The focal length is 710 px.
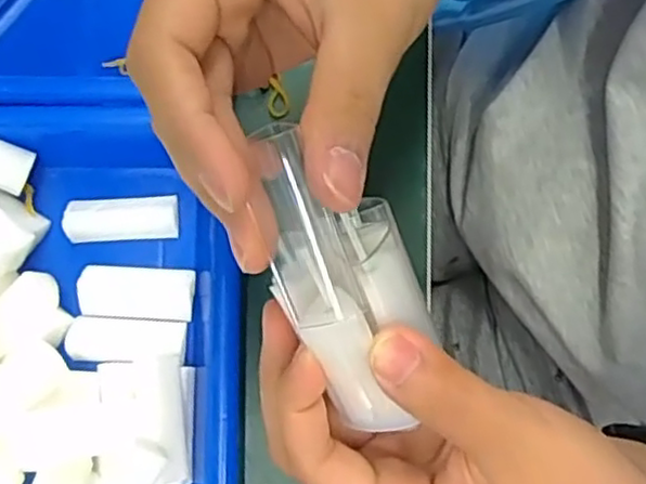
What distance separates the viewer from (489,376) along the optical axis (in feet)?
1.466

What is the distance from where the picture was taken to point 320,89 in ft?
0.577

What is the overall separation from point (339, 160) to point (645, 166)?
0.690ft

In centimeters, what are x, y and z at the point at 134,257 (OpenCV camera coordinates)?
(-7.9, 0.6, 29.4)

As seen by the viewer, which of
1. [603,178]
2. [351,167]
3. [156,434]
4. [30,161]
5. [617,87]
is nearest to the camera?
[351,167]

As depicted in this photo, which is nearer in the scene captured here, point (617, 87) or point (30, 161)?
point (30, 161)

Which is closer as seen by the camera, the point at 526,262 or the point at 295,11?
the point at 295,11

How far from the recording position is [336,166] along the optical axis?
17.0cm

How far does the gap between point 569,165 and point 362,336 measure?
0.222 metres

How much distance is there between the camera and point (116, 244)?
0.295m

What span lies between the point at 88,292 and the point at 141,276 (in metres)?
0.023

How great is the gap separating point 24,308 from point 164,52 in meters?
0.147

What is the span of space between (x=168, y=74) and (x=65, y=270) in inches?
5.77

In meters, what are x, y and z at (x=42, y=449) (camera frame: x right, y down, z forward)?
(-0.101, 0.075, 0.249)

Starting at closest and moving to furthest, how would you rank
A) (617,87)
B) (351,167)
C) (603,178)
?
(351,167)
(617,87)
(603,178)

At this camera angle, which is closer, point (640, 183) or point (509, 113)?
point (640, 183)

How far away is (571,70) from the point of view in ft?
1.285

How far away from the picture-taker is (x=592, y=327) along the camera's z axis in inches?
15.02

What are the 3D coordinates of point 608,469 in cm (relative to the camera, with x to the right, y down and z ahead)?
(8.5, 6.8, 21.7)

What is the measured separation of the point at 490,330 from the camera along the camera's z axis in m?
0.469

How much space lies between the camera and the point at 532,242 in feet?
1.268

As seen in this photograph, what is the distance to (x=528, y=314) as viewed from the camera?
417mm

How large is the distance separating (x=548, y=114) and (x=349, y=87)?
246 mm
